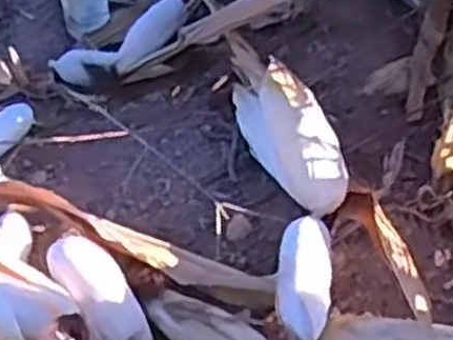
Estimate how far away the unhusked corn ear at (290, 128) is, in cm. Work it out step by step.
Edges: (250, 77), (334, 212)
True size ≈ 19.0 cm
Size in the image = √((334 - 250)² + (212 - 77)²) = 159 px
Focal length ≈ 840 px
Depth = focal length × true size / size in the image = 840 × 19.0 / 159 = 100.4 cm
